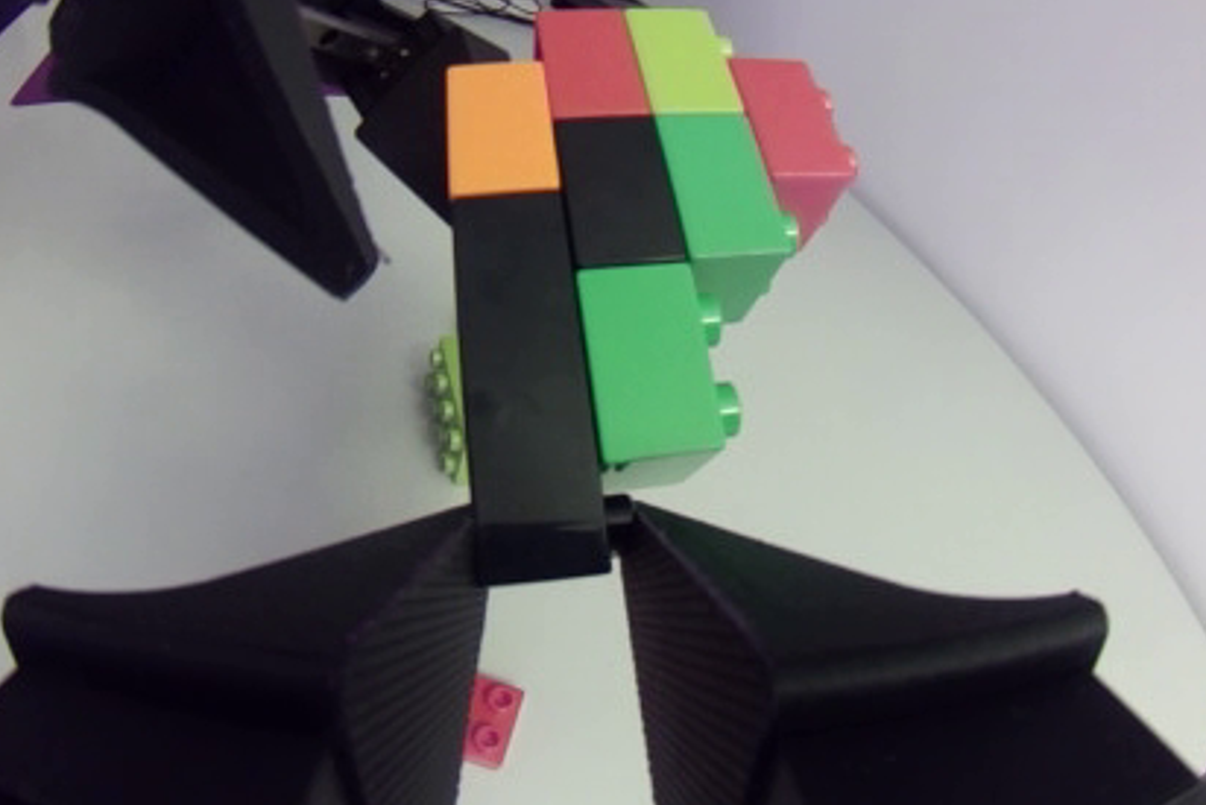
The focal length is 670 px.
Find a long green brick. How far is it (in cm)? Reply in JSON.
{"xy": [739, 226], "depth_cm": 12.7}
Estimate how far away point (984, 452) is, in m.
0.419
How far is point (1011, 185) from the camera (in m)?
0.550
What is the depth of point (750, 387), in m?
0.396
